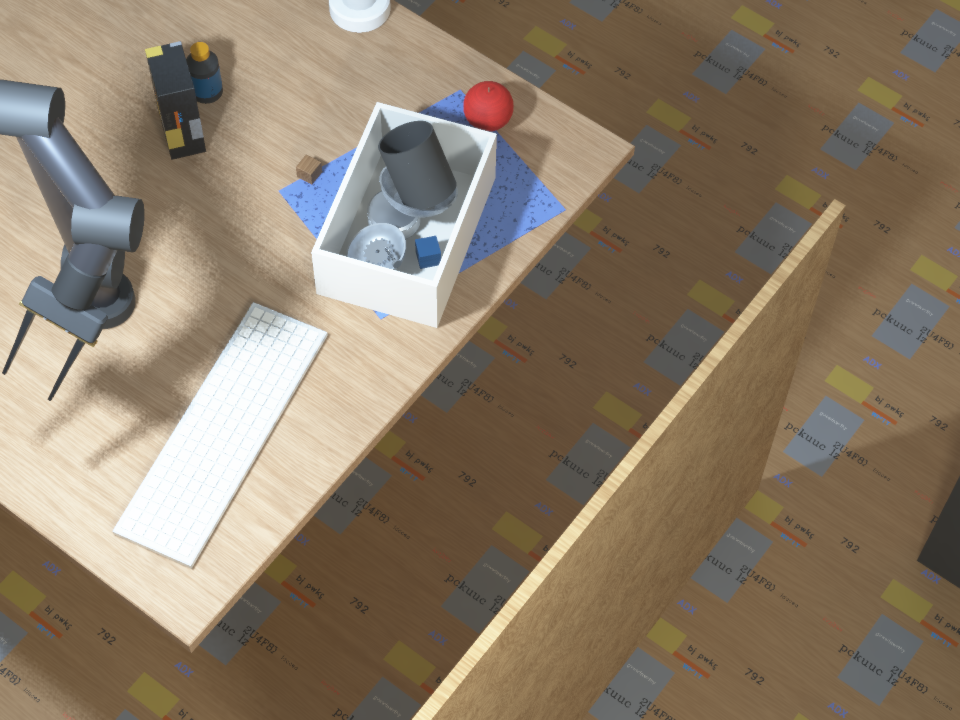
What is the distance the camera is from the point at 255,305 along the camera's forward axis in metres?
3.01

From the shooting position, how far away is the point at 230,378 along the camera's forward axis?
2939mm

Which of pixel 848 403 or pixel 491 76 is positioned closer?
pixel 491 76

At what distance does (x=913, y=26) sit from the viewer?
440.0 centimetres

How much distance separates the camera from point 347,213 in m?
3.05

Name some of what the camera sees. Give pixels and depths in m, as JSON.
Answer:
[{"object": "mug", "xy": [417, 164], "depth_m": 2.948}]

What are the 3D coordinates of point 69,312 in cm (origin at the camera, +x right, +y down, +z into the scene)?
(-55.3, -6.4, 260.2)

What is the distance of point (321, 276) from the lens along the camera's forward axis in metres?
2.98

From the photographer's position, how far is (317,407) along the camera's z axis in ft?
9.63

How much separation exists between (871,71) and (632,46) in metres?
0.54

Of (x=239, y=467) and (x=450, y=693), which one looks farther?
(x=239, y=467)

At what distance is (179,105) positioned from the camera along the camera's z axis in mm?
3048

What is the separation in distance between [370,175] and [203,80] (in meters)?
0.32

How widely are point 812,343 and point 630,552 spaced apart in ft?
3.54

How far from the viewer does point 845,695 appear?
11.809 ft

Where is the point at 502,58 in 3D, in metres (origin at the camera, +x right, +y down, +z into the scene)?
(0.051, -0.678, 4.341)

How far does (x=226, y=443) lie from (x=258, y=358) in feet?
0.49

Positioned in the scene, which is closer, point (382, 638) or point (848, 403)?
point (382, 638)
